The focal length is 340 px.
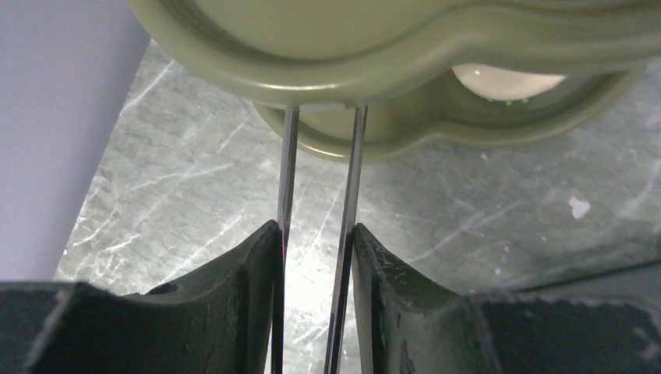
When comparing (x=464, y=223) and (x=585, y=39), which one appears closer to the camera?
(x=585, y=39)

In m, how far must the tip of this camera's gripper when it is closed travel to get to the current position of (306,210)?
0.094

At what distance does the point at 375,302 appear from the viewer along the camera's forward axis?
8.3 centimetres

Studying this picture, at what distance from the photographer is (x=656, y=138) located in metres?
0.194

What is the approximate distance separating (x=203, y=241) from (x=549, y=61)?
246 mm

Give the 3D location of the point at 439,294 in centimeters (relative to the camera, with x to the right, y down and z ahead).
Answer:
(2.4, 2.3, 7.4)

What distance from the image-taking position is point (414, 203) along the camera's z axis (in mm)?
226

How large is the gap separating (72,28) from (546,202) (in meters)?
0.335

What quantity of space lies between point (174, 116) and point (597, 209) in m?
0.298

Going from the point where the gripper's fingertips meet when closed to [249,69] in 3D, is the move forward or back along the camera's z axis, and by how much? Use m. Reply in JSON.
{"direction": "back", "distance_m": 0.047}

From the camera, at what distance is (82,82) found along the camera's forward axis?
0.253 m

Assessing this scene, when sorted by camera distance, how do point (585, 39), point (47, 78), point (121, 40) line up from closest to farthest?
point (585, 39) < point (47, 78) < point (121, 40)

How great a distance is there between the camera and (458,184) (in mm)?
219

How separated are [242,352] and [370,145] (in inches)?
6.13

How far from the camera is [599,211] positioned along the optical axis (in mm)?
202

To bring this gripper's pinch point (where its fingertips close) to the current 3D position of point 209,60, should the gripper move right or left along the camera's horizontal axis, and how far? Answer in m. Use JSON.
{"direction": "left", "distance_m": 0.031}

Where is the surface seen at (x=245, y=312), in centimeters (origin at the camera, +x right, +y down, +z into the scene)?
(-2.3, 3.4, 9.2)

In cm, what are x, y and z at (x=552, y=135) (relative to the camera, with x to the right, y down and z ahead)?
(13.2, -3.2, 19.8)

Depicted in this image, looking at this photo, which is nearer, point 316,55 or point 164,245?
point 316,55

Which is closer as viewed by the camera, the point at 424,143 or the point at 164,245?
the point at 424,143

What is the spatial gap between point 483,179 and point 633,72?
3.79 inches

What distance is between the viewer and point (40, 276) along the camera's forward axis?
30.4 centimetres

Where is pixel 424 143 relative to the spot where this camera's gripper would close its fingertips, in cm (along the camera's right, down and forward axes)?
(6.6, -4.6, 6.2)

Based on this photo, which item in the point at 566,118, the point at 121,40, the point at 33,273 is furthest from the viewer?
the point at 33,273

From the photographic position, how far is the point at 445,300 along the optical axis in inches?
2.67

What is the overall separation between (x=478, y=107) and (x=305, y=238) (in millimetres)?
142

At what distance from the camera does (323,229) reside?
24.0cm
